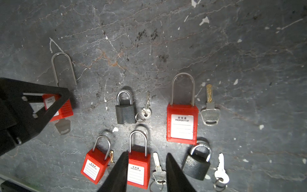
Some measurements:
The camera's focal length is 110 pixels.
[request] State the distance between the gripper fingertips and the grey key at <63, 127>.
[reply] Distance from the fingertips to the grey key at <63, 127>: 209 mm.
